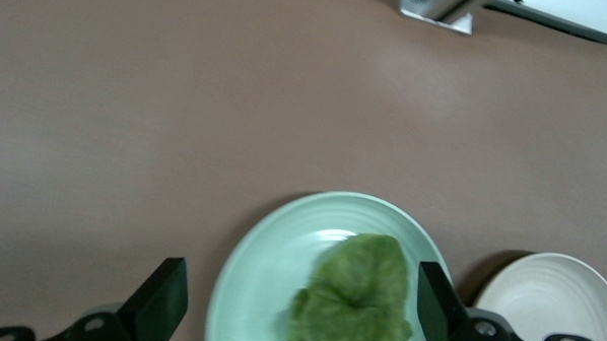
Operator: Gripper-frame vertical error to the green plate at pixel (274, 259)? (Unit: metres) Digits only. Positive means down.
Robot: 0.051
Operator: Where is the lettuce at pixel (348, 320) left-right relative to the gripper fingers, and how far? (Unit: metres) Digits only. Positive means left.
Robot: -0.026
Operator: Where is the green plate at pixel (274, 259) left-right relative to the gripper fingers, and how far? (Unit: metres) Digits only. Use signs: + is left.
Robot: 0.032
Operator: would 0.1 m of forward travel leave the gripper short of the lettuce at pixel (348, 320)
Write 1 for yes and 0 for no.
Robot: 1
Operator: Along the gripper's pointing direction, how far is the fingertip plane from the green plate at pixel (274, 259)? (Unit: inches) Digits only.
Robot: 5.5
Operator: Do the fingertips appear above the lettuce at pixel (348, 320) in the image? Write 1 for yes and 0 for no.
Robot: 1
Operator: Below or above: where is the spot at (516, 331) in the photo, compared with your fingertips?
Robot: below
